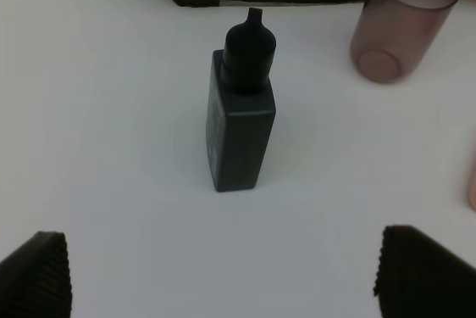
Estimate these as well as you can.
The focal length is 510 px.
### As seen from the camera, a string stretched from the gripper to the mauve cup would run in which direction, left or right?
right

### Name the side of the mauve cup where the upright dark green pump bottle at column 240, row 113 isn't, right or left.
right

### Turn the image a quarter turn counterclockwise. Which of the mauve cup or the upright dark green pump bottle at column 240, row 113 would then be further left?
the mauve cup

